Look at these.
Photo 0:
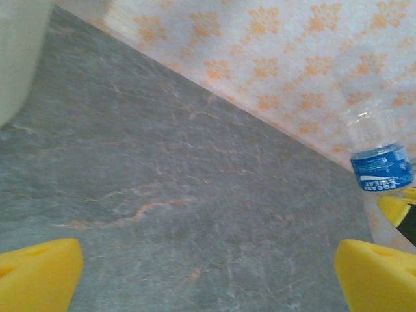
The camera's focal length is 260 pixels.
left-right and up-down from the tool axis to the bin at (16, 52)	9 inches to the left, 2 inches up
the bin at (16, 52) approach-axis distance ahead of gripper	11 inches
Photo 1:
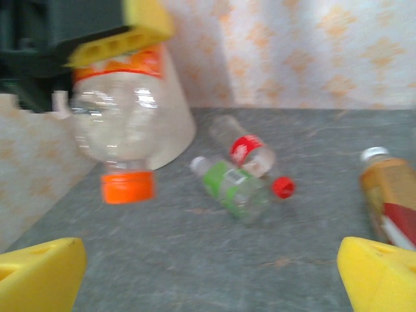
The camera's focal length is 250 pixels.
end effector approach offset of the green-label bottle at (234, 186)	9 inches
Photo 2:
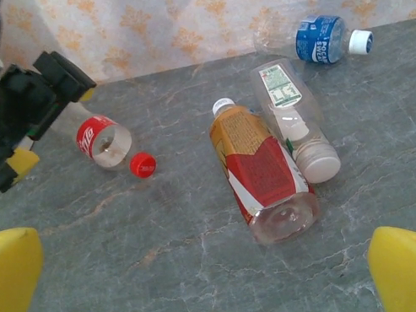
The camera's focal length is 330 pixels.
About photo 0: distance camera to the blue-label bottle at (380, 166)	13 inches
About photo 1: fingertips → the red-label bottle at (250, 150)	13 inches
